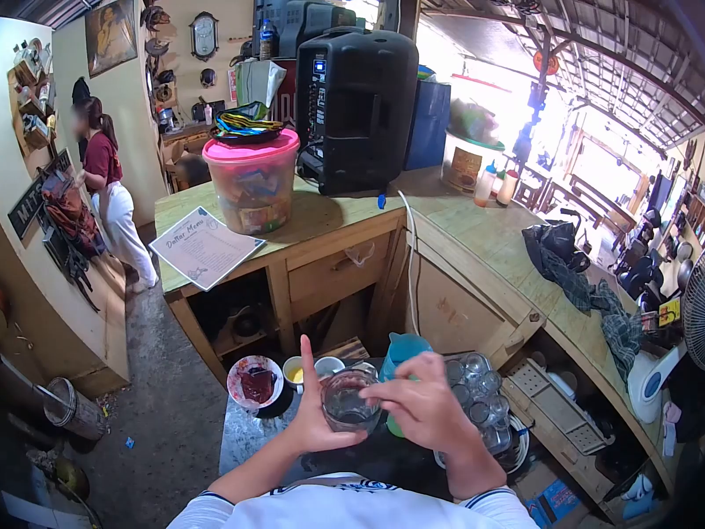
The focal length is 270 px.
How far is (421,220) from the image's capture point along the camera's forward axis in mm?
863

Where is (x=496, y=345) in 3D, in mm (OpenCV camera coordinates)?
(474, 268, 776)

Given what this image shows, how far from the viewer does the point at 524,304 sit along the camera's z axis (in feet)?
2.10

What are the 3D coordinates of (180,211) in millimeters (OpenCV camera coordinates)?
(-582, -178, 777)

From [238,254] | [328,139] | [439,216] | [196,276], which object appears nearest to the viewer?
[196,276]

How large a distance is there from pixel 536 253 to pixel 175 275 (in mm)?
1062

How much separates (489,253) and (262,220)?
2.180ft

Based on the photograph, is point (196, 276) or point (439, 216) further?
point (439, 216)

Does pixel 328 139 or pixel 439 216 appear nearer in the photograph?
pixel 328 139

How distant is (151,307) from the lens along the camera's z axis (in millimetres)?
1694

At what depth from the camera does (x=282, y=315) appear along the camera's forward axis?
34.03 inches

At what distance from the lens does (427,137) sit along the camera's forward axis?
1.17 meters

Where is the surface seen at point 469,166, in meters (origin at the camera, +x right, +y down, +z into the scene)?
(0.455, -0.372, 0.932)

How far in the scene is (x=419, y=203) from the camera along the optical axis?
91.4 centimetres

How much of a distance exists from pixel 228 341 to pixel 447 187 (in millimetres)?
1015

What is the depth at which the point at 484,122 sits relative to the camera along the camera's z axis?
80.3cm

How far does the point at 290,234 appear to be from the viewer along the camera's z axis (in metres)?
0.73

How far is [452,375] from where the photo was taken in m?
0.66

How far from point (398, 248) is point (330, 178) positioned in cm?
36.7

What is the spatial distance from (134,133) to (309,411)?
3.03 metres

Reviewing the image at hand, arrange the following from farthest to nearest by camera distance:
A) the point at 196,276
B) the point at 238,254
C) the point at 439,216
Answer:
the point at 439,216, the point at 238,254, the point at 196,276

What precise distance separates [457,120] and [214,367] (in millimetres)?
1261
